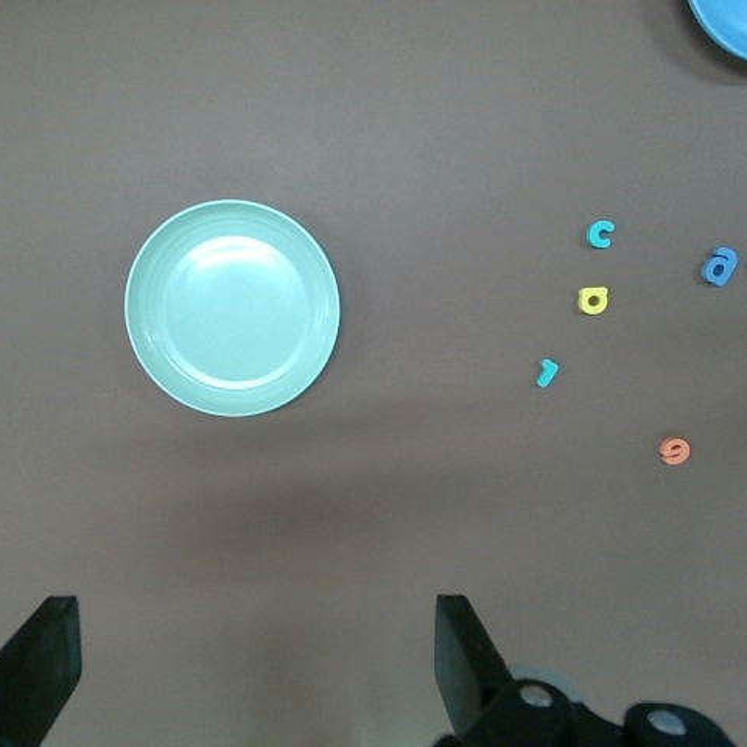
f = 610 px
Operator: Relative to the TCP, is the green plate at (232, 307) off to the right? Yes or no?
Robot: no
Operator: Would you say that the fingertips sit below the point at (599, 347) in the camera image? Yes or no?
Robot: Yes.
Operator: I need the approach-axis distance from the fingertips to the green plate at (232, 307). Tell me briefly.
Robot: The approach depth from the fingertips to the green plate at (232, 307) is about 41 centimeters.
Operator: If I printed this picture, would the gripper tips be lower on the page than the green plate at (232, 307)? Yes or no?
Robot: Yes.
